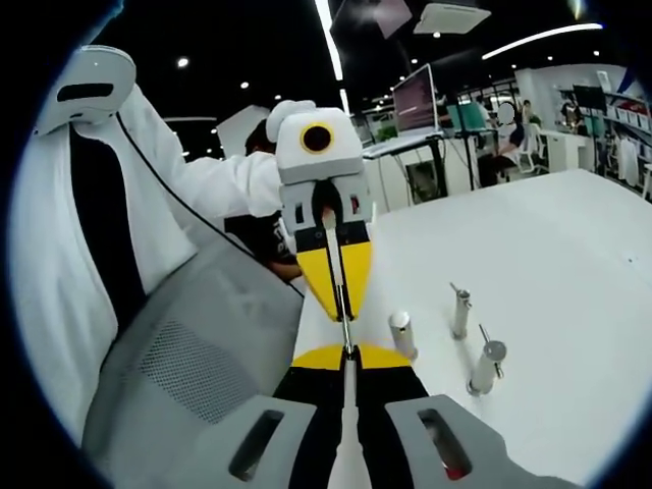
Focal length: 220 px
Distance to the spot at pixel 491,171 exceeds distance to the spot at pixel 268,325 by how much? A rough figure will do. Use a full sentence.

How much farther the spot at pixel 491,171 is than the spot at pixel 268,325 from the camera: 152 cm.

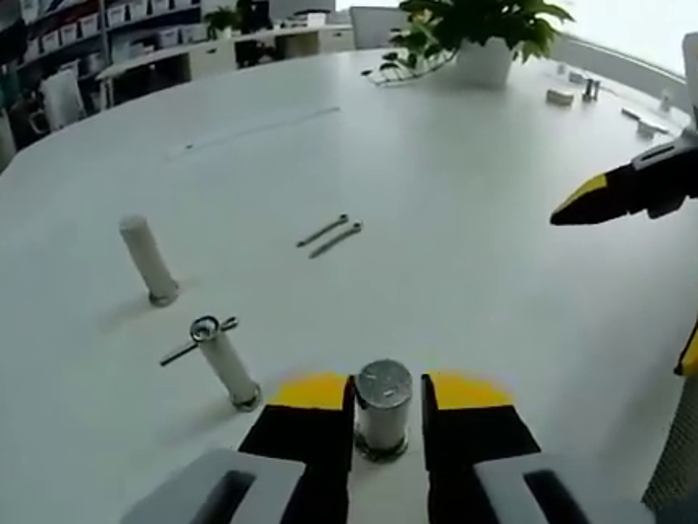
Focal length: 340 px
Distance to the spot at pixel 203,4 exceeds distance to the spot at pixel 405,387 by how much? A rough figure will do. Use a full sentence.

How much farther the spot at pixel 203,4 is than the spot at pixel 405,387 from the camera: 354 cm.

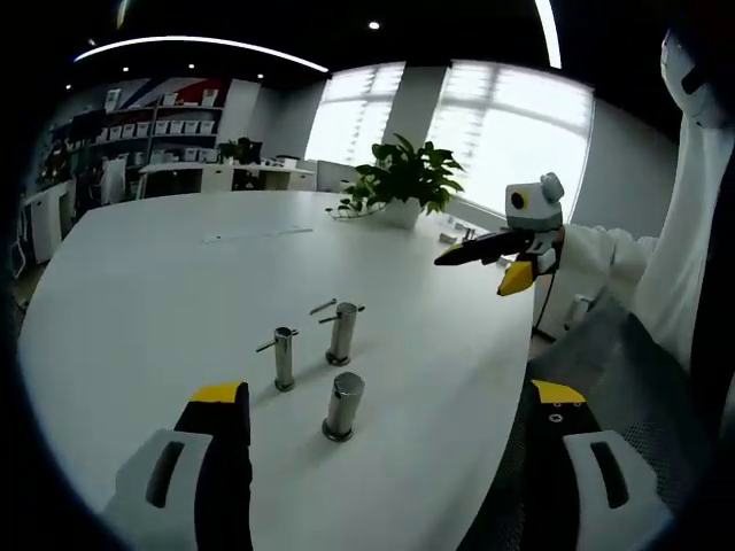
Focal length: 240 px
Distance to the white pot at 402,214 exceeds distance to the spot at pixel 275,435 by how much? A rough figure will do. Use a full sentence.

How much farther the white pot at 402,214 is than the spot at pixel 275,435 from the camera: 75 cm.

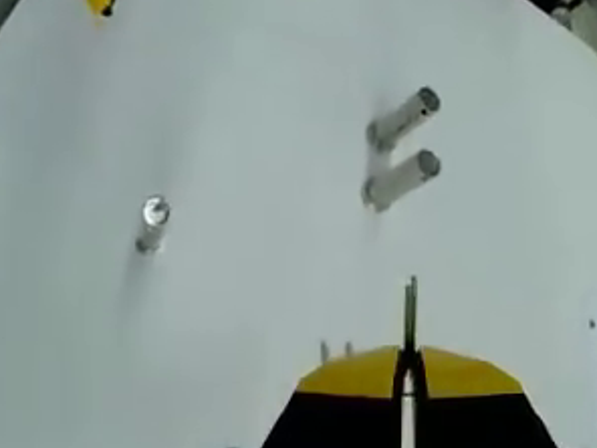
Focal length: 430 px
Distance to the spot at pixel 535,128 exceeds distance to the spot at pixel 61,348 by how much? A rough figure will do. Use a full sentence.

How much farther the spot at pixel 535,128 is than the spot at pixel 61,348 from the camera: 21 cm.

